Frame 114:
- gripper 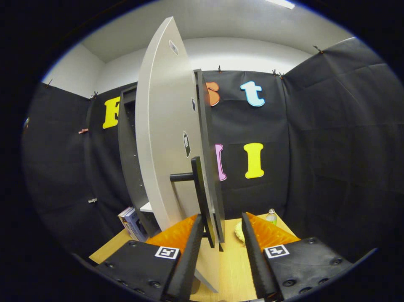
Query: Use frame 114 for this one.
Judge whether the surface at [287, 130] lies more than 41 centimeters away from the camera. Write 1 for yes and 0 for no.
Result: 1
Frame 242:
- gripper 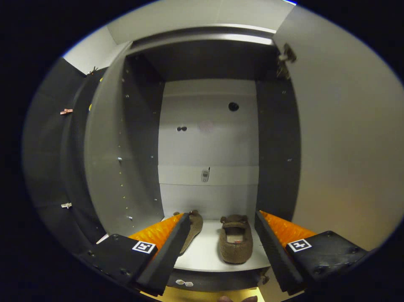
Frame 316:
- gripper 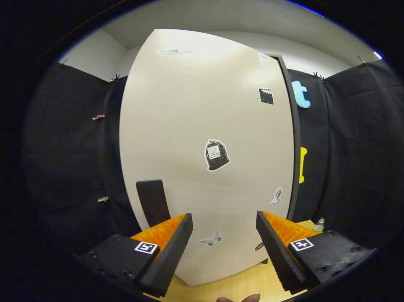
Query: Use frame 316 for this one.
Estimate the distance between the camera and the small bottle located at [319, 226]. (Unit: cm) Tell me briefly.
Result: Around 30.3 centimeters.
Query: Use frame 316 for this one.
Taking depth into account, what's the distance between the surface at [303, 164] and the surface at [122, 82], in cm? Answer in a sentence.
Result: My estimate is 148.2 centimeters.
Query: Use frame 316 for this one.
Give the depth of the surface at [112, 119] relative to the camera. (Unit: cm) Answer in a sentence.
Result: The surface at [112, 119] sits about 79.3 centimeters away.
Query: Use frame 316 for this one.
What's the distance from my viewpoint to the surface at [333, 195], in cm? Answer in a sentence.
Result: It's 51.5 centimeters away.
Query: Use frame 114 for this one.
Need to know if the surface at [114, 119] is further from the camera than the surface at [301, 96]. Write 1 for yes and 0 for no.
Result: 1
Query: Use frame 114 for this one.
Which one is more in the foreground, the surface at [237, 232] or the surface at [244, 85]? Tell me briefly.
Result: the surface at [237, 232]
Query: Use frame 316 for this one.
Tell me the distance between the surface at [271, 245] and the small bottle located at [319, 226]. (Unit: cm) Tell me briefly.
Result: Close to 54.5 centimeters.
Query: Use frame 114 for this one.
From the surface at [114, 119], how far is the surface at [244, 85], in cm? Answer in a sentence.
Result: That's roughly 98.3 centimeters.
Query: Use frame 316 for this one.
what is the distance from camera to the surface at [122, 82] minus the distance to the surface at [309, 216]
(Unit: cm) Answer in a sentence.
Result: It's 15.3 centimeters farther away.
